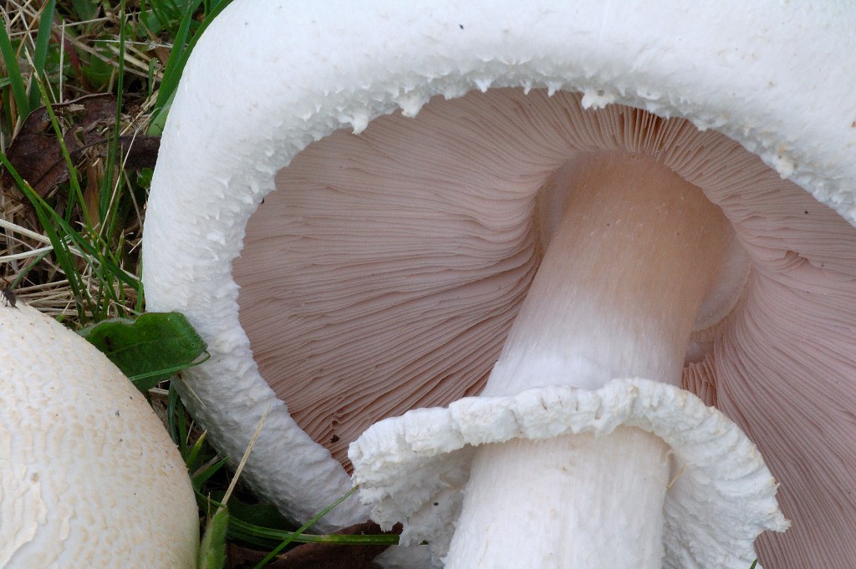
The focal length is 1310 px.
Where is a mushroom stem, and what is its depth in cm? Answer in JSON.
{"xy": [586, 345], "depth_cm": 15.7}
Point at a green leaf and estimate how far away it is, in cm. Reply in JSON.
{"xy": [147, 346], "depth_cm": 17.3}
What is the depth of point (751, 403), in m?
0.187
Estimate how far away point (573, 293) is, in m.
0.163
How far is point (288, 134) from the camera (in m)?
0.141
